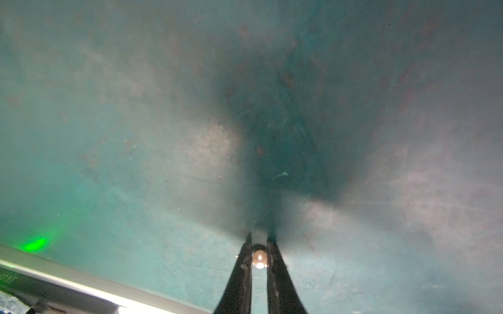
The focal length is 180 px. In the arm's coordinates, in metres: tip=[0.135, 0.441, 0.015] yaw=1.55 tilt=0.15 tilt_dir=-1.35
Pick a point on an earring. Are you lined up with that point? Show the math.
Earring: at (258, 258)
Going straight down, the gripper lands at: (254, 254)
Error right in the image ≈ 0.002 m
Error up in the image ≈ 0.002 m
Image right, in the arm's axes = (cos(yaw), sin(yaw)) = (cos(1.55), sin(1.55)) = (0.021, 1.000)
Image up, in the arm's axes = (-sin(yaw), cos(yaw)) = (-1.000, 0.021)
Move = error right * image right + error up * image up = 0.002 * (0.021, 1.000) + 0.002 * (-1.000, 0.021) = (-0.002, 0.002) m
Target = tip + move = (0.135, 0.441) + (-0.002, 0.002) = (0.133, 0.443) m
Length of the move = sqrt((-0.002)^2 + 0.002^2) = 0.003 m
Lined up (within 0.02 m)? 0.003 < 0.02, so yes
